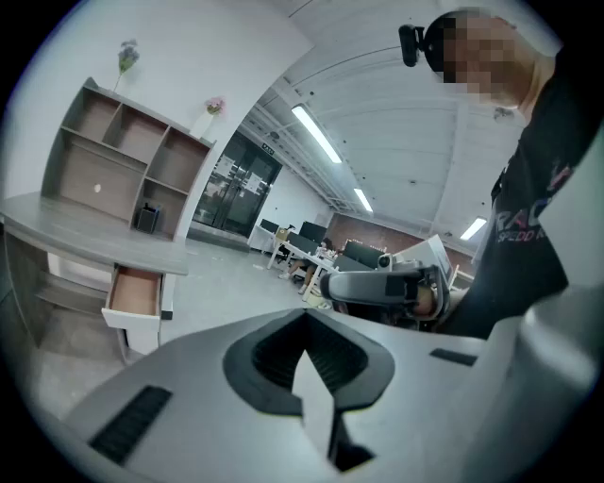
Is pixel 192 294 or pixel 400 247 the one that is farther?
pixel 400 247

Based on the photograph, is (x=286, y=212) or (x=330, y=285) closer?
(x=330, y=285)

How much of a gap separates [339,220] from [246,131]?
161.86 inches

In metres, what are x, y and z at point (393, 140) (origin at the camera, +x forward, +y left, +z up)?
(1.577, -1.271, 1.440)

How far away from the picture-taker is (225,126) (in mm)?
658

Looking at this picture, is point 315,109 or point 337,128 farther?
point 337,128

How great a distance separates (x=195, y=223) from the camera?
8.904 ft

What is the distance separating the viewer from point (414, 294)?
12.3 cm

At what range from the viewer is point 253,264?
9.350ft

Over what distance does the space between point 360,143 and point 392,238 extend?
3227mm

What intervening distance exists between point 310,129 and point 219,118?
1.380m

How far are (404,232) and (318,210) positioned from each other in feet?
9.720

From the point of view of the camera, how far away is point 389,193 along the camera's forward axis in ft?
9.770

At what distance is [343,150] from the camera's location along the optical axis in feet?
7.717

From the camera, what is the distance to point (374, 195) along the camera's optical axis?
3447mm

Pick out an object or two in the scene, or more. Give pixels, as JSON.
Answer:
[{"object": "drawer", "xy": [135, 293]}]

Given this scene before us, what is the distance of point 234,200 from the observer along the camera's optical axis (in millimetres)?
3206

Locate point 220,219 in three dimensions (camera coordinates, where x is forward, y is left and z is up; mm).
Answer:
(3127, 2003, 524)
